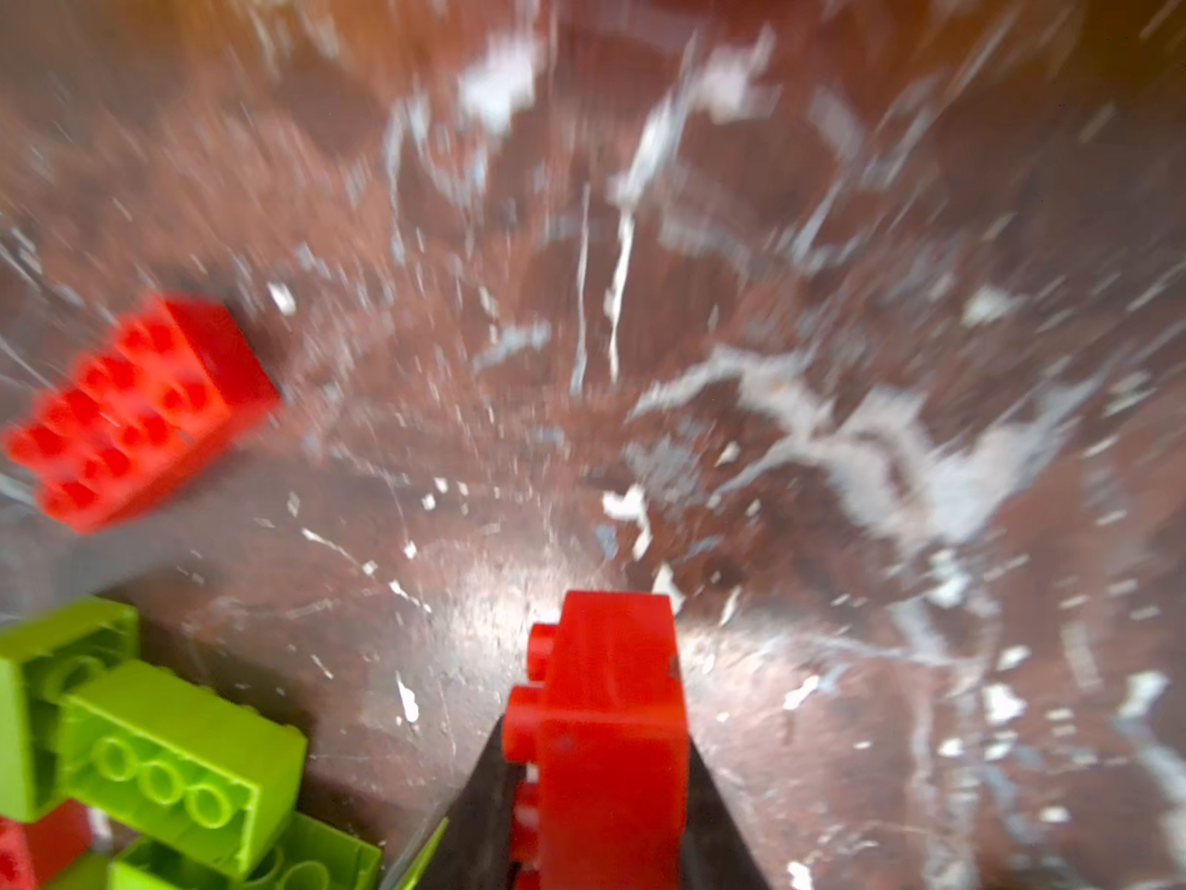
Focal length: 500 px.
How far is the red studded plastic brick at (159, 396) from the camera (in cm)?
13.2
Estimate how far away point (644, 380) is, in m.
0.12
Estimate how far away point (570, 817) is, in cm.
6.3
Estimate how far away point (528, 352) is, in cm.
12.8
